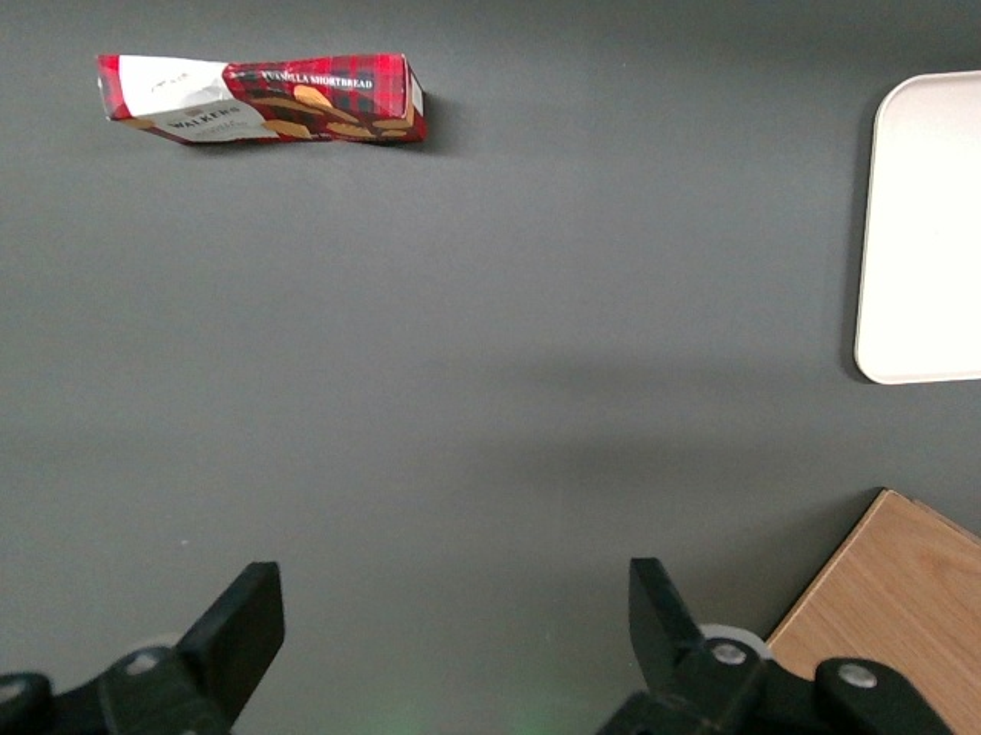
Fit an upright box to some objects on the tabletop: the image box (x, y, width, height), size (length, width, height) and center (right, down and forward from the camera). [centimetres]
red cookie package: [98, 54, 328, 90], [21.6, 5.1, 10.9], [-16.0, -20.0, 45.7] cm

